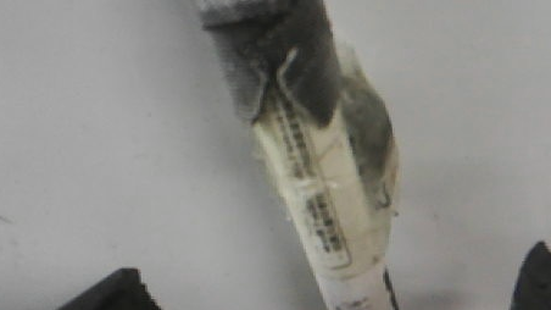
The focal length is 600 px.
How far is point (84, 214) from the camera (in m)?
0.137
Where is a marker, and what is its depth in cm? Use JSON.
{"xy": [318, 120], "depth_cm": 10.6}
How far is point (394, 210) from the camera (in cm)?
13.6
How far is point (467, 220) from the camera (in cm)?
14.2
